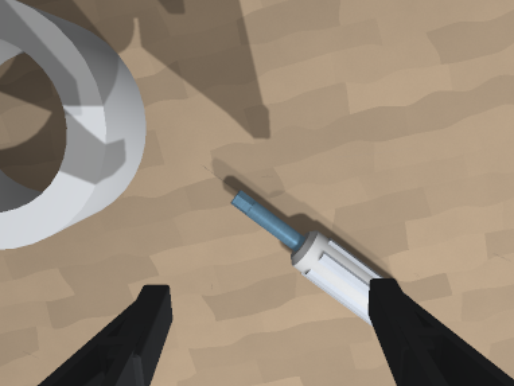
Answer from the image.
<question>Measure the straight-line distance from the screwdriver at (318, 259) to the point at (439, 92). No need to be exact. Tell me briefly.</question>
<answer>They're about 10cm apart.</answer>
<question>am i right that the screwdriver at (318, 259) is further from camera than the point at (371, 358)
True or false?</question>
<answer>false</answer>
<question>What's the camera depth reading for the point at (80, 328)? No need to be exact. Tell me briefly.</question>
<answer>Around 25cm.</answer>
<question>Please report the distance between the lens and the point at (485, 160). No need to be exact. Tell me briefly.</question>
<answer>Roughly 21cm from the viewpoint.</answer>
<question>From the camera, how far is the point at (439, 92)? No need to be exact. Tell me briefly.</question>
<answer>Around 21cm.</answer>
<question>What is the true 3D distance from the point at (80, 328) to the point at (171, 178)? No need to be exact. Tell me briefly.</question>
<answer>Close to 11cm.</answer>
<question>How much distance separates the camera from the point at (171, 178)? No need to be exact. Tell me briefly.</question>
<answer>Roughly 23cm from the viewpoint.</answer>
